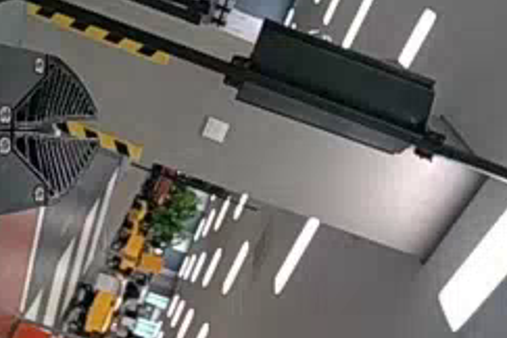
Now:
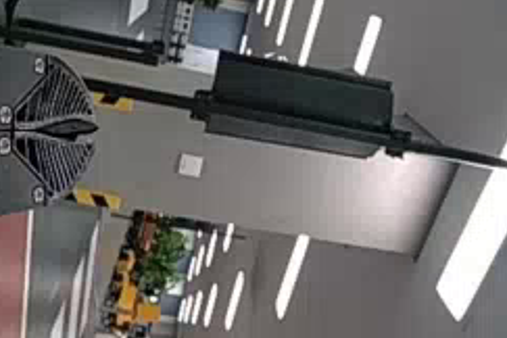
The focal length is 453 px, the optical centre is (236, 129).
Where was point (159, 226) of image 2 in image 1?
[175, 183]
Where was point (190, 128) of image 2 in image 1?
[222, 93]
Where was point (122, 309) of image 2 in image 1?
[127, 255]
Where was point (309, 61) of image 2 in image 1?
[354, 45]
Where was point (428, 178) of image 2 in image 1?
[453, 185]
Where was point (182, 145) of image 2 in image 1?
[211, 108]
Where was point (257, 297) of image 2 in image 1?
[258, 269]
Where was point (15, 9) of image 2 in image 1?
out of view
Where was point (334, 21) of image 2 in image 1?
[387, 9]
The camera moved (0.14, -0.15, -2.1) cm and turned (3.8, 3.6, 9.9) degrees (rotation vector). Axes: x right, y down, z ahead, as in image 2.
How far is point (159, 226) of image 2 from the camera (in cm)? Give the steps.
Match in image 1: (175, 183)
Lens distortion: small
Without the rotation = (175, 183) rotated by (-3.8, -3.6, -9.9) degrees = (158, 227)
Shift in x = 158 − 159 = -1 px, too small to triangulate
Estimated depth ≈ 1042.2 cm
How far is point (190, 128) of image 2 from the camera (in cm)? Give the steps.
Match in image 1: (222, 93)
Lens distortion: small
Without the rotation = (222, 93) rotated by (-3.8, -3.6, -9.9) degrees = (190, 128)
Shift in x = 190 − 190 = 0 px, too small to triangulate
Estimated depth ≈ 244.2 cm
